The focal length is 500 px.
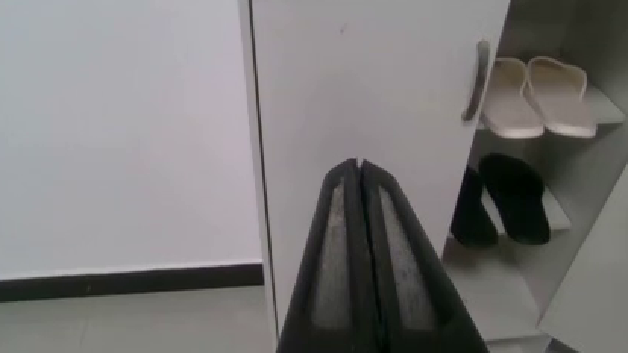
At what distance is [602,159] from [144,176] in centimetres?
76.8

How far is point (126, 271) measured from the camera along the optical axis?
42.73 inches

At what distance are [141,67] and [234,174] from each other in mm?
258

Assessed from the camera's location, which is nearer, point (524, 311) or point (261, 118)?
point (261, 118)

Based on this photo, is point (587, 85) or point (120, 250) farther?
point (120, 250)

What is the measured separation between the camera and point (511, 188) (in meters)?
0.861

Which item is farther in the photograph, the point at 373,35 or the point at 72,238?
the point at 72,238

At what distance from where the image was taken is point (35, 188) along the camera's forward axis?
0.924 meters

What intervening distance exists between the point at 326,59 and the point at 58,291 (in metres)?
0.925

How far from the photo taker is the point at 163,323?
1.069 m

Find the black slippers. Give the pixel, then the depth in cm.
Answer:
[525, 200], 84.1 cm

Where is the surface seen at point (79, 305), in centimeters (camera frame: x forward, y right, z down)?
(110.0, -52.5, 29.0)

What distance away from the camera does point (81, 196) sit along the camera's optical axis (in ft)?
3.095

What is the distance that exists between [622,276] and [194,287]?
83.9 cm

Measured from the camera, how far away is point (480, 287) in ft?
3.219

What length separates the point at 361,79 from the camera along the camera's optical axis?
500 millimetres

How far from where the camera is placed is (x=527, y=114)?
644 millimetres

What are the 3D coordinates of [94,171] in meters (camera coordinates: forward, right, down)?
(0.909, -0.400, -0.008)
